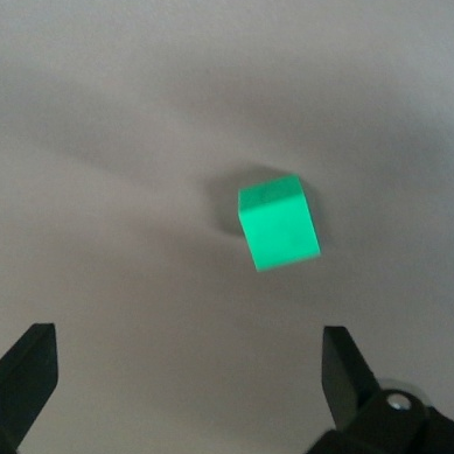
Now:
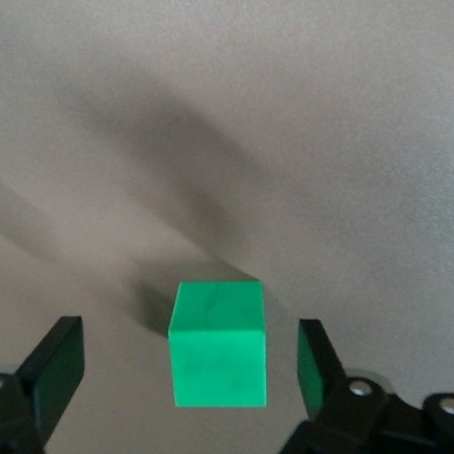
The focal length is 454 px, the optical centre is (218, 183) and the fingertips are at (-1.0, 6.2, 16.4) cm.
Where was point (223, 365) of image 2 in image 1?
[281, 227]
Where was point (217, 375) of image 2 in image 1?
[279, 235]
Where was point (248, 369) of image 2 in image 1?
[300, 228]
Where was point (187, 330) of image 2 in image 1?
[251, 208]
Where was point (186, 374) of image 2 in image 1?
[258, 242]
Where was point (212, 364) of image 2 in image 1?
[274, 228]
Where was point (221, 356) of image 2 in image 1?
[279, 222]
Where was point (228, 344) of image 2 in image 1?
[282, 212]
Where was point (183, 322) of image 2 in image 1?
[247, 204]
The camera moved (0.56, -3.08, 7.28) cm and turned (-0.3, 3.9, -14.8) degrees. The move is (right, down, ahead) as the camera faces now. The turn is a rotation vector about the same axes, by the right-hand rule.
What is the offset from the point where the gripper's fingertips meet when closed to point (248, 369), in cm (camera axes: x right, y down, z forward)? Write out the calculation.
Same point in image 1: (300, 228)
Lens distortion: small
With the camera's turn undone = (300, 228) rotated by (0.3, -3.9, 14.8) degrees = (255, 241)
Parallax in y = 241 - 369 = -128 px
Pixels from centre = 241 - 183 = 58 px
Depth = (focal length × move down - pixels from centre × move ahead) / parallax = (454 × (-3.08) - 58 × 7.28) / (-128) = (-1398.32 - 422.24) / (-128) = -1820.56 / (-128) = 14.2 cm
Right of the camera = (x - centre x) × depth / focal length = (248 - 218) × 14.2 / 454 = 0.9 cm
Down from the camera = (y - centre y) × depth / focal length = (369 - 183) × 14.2 / 454 = 5.8 cm
From the fingertips = (right, down, depth) - fingertips = (0.9, 5.8, 14.2) - (-1.0, 6.2, 16.4) = (1.9, -0.4, -2.2) cm
Would the fingertips close on that exact spot? yes
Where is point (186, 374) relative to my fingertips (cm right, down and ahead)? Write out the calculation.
Same point in image 1: (258, 242)
Lens distortion: small
With the camera's turn undone = (258, 242) rotated by (0.3, -3.9, 14.8) degrees = (211, 244)
Parallax in y = 244 - 374 = -130 px
Pixels from centre = 244 - 183 = 61 px
Depth = (focal length × move down - pixels from centre × move ahead) / parallax = (454 × (-3.08) - 61 × 7.28) / (-130) = (-1398.32 - 444.08) / (-130) = -1842.4 / (-130) = 14.2 cm
Right of the camera = (x - centre x) × depth / focal length = (186 - 218) × 14.2 / 454 = -1.0 cm
Down from the camera = (y - centre y) × depth / focal length = (374 - 183) × 14.2 / 454 = 6.0 cm
From the fingertips = (right, down, depth) - fingertips = (-1.0, 6.0, 14.2) - (-1.0, 6.2, 16.4) = (0.0, -0.2, -2.2) cm
Would the fingertips close on that exact spot? yes
